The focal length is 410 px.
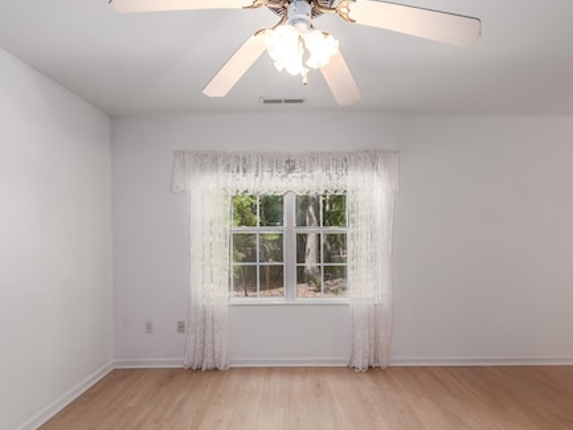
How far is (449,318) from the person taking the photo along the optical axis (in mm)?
3926

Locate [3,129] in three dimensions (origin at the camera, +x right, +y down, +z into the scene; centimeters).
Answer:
(-172, -51, 261)

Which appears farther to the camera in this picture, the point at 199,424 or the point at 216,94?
the point at 199,424

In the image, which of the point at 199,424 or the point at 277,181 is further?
the point at 277,181

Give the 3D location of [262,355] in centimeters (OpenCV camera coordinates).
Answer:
(-23, 136, 394)

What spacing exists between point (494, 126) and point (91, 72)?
351 cm

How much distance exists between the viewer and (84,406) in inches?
122

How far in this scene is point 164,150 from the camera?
4.07 meters

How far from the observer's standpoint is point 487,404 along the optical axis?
3029mm

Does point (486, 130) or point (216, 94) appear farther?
point (486, 130)

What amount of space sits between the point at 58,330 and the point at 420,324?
312 cm

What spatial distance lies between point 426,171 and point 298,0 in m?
2.75

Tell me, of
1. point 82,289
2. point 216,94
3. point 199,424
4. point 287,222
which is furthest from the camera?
point 287,222

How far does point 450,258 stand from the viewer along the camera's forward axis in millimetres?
3960

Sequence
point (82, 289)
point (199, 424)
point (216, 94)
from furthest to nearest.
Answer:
point (82, 289) → point (199, 424) → point (216, 94)

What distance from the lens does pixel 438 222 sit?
13.1 ft

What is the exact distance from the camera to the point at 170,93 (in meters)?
3.39

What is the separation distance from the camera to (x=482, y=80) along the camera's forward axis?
10.0 ft

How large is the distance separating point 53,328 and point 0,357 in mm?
565

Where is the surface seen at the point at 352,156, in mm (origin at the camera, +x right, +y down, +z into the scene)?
(629, -539, 3934)

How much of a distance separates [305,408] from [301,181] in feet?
6.54

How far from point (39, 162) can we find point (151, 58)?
1.09m

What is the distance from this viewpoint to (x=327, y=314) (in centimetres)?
397
